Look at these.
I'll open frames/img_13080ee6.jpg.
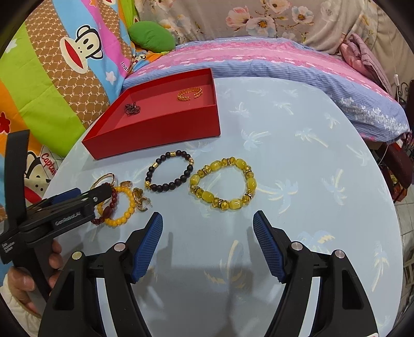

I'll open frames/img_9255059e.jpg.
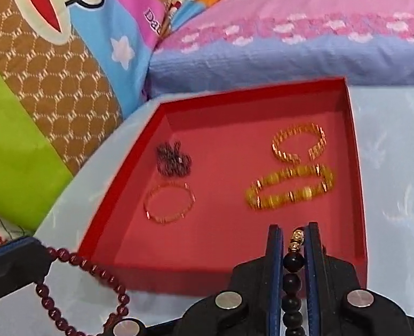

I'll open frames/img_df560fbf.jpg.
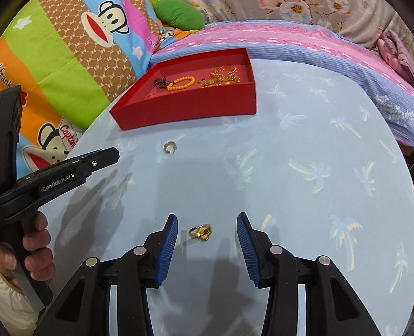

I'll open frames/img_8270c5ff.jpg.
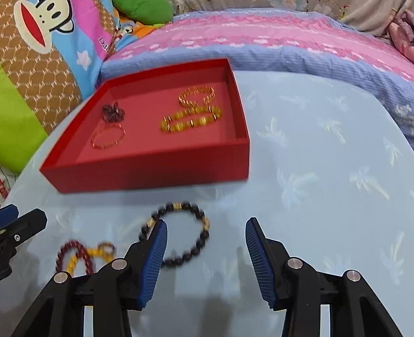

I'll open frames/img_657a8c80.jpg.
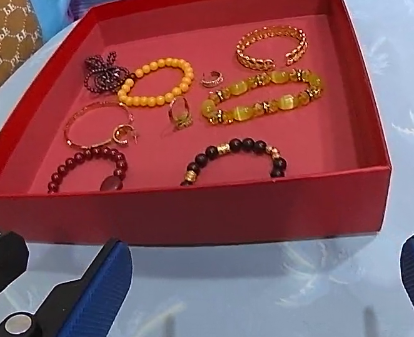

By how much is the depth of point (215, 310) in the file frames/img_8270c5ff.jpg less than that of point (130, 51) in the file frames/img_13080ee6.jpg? 41.6cm.
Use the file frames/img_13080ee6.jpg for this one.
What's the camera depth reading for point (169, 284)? About 11.9cm.
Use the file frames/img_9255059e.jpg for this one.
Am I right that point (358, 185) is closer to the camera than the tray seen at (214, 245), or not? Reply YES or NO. YES.
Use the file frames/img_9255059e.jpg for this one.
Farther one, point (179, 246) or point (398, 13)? Point (398, 13).
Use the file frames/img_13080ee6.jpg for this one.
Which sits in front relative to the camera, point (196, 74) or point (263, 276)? Point (263, 276).
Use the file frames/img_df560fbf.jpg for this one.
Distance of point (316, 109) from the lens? About 21.2cm.
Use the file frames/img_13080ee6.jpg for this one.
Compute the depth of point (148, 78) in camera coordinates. About 47.8cm.
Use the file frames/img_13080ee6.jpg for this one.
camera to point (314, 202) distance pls About 14.4cm.
